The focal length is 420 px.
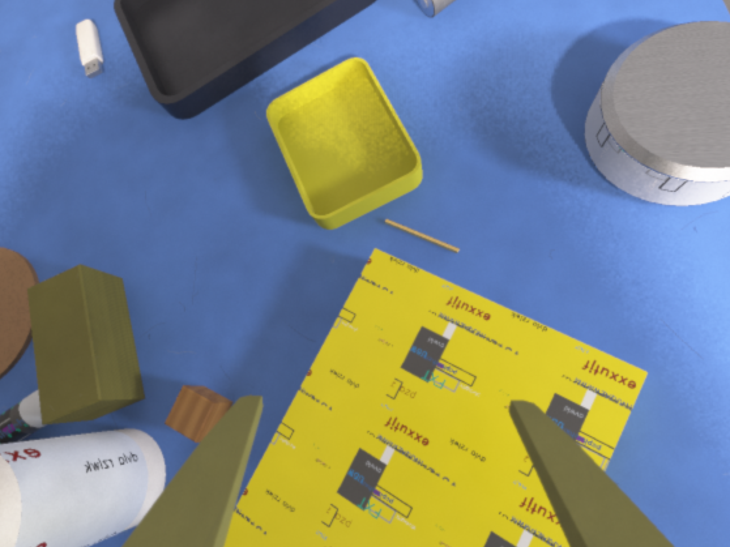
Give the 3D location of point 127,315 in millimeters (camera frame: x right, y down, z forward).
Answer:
(-153, 27, 265)

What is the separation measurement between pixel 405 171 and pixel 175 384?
189 millimetres

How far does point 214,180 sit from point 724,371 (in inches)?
11.77

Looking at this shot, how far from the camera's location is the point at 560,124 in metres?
0.25

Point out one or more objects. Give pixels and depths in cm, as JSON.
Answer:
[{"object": "block", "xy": [196, 411], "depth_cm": 22.0}, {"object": "bottle", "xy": [34, 503], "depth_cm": 16.0}, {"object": "can", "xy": [683, 114], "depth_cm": 20.0}, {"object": "tray", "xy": [344, 144], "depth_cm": 26.7}, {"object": "book", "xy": [421, 448], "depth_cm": 19.7}, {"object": "battery", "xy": [9, 424], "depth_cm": 24.1}]

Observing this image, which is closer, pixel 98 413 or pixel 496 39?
pixel 98 413

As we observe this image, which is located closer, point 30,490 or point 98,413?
point 30,490

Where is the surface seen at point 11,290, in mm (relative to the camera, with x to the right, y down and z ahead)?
(-250, 12, 287)

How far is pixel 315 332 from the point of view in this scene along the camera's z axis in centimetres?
24.2

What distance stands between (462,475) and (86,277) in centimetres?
23.3

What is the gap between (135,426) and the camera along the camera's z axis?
0.813ft

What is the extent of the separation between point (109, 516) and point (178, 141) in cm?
23.4

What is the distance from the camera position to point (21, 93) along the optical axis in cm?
34.2

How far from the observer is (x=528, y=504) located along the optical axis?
0.18m

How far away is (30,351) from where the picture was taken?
276 millimetres

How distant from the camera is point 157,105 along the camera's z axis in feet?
1.02

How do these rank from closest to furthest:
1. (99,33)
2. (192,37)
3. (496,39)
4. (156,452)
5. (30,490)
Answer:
(30,490) → (156,452) → (496,39) → (192,37) → (99,33)

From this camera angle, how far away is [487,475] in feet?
0.62
